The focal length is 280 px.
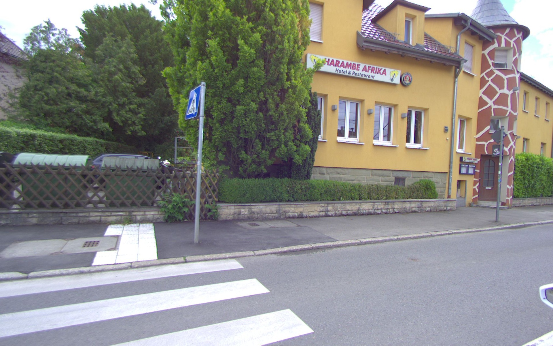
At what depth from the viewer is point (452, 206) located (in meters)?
12.0

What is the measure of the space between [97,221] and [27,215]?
1.21 metres

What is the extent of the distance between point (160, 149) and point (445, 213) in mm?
19178

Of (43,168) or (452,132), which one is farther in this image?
(452,132)

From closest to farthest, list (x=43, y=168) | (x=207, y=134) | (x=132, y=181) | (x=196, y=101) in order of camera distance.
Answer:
(x=196, y=101), (x=43, y=168), (x=132, y=181), (x=207, y=134)

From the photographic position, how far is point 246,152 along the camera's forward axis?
8021 mm

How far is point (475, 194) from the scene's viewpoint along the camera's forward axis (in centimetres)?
1386

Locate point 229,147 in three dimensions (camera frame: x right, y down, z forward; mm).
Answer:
(-1323, -719, 7722)

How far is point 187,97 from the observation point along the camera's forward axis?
582 centimetres

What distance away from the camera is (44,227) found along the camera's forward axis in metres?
5.58

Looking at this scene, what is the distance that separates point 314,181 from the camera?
908 cm

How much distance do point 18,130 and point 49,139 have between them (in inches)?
60.9

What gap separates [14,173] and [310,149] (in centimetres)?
720

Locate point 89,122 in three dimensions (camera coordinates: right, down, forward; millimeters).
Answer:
(-11050, -2967, 16581)

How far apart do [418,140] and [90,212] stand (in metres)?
11.9

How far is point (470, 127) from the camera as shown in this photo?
13504 millimetres

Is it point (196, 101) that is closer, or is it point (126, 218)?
point (196, 101)

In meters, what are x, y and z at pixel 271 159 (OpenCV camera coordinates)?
(-0.19, -0.44, 8.02)

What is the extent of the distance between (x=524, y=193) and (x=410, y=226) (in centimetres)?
1277

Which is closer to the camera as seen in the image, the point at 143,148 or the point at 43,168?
the point at 43,168

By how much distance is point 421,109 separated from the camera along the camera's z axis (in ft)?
39.9

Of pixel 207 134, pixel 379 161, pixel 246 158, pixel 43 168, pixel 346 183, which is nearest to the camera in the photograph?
pixel 43 168

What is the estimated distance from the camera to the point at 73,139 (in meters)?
15.0
